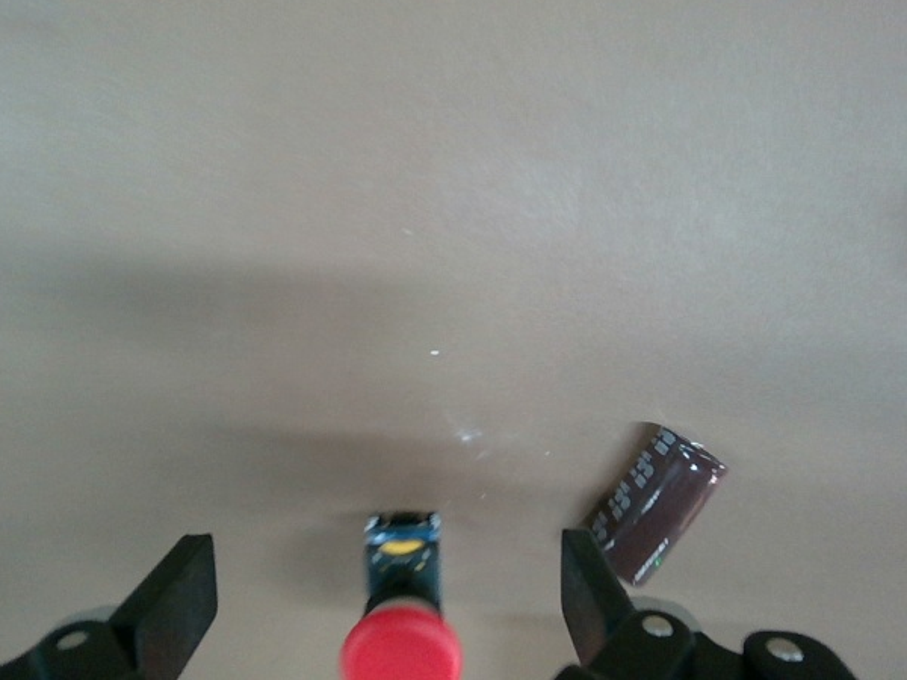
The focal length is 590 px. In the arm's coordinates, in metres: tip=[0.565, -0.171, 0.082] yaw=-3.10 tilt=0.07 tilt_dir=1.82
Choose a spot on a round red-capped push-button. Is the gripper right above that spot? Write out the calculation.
Round red-capped push-button: at (398, 642)
Where the gripper would land: (400, 438)
Error right in the image ≈ 0.000 m
Error up in the image ≈ -0.040 m
Image right, in the arm's axes = (cos(yaw), sin(yaw)) = (cos(-3.10), sin(-3.10)) = (-0.999, -0.042)
Image up, in the arm's axes = (-sin(yaw), cos(yaw)) = (0.042, -0.999)
Move = error right * image right + error up * image up = 0.000 * (-0.999, -0.042) + (-0.040) * (0.042, -0.999) = (-0.002, 0.040) m
Goal = tip + move = (0.565, -0.171) + (-0.002, 0.040) = (0.563, -0.131) m
Length of the move = sqrt((-0.002)^2 + 0.040^2) = 0.040 m
Lined up (within 0.02 m)? 0.040 >= 0.02, so no
